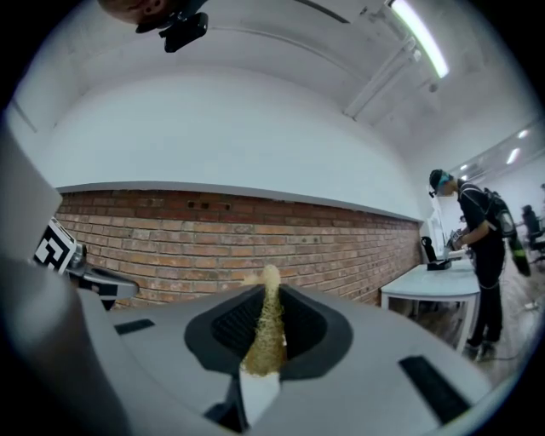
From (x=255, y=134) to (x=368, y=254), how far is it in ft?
4.065

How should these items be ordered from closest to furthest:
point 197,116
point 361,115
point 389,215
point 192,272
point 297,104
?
point 192,272 < point 197,116 < point 297,104 < point 389,215 < point 361,115

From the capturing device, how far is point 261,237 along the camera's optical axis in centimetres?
68.1

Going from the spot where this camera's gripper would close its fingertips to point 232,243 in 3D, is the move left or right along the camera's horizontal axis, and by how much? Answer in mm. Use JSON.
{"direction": "left", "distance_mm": 204}

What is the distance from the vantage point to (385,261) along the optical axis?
0.999 meters

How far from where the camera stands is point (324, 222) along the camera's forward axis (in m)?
0.849

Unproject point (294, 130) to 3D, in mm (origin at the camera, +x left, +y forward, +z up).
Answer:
(-144, 809, 643)

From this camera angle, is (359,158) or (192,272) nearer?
(192,272)

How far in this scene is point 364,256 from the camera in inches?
35.67

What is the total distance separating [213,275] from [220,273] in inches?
1.33

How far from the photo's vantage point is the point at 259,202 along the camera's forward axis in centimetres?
72.9

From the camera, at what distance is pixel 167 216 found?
54.5 centimetres

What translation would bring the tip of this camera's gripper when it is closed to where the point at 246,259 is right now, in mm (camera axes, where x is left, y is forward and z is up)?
(132, 520, -144)

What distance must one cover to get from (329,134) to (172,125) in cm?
118.6

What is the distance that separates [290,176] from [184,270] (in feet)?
2.358

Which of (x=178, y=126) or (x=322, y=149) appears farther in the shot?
(x=322, y=149)

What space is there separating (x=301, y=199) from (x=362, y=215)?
0.697 metres

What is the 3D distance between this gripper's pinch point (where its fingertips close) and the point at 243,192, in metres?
0.563

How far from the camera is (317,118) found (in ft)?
3.228

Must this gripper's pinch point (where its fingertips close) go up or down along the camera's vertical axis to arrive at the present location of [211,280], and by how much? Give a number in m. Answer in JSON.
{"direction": "down", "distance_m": 0.234}

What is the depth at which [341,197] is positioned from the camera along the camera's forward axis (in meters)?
0.773

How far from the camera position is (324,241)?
2.650 feet

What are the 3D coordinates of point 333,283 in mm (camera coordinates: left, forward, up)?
(-389, 752, -413)

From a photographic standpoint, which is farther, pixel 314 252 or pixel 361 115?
pixel 361 115

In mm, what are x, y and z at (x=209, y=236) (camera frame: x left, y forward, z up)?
(318, 596, -80)

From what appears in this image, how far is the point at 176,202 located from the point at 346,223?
1.127m

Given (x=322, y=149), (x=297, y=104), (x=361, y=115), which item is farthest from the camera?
(x=361, y=115)
